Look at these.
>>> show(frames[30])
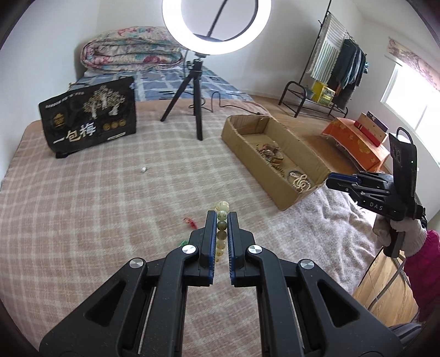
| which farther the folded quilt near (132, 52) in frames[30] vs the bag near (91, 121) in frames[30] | The folded quilt |
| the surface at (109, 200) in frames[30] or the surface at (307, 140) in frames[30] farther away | The surface at (307, 140) in frames[30] |
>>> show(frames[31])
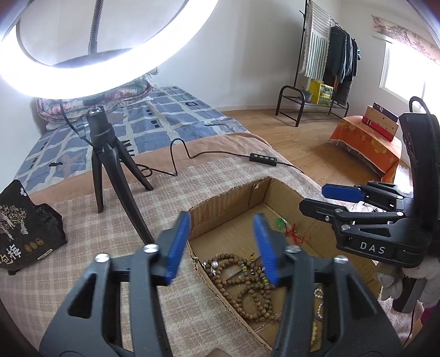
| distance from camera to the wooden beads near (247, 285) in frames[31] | 17 cm |
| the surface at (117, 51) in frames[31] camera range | 11 cm |
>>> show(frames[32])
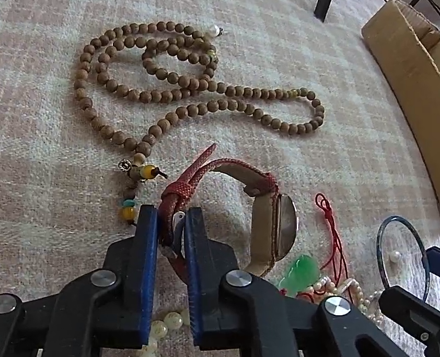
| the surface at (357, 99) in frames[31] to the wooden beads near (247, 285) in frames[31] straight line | 315 cm |
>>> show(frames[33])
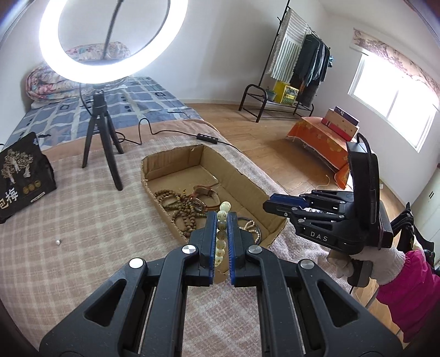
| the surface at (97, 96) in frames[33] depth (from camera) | 23 cm |
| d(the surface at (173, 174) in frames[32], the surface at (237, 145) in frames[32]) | 4 cm |
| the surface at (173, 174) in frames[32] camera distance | 16 cm |
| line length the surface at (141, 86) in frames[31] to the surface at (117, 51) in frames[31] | 85 cm |
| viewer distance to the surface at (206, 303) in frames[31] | 16 cm |
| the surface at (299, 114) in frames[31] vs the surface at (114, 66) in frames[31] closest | The surface at (114, 66) in frames[31] |
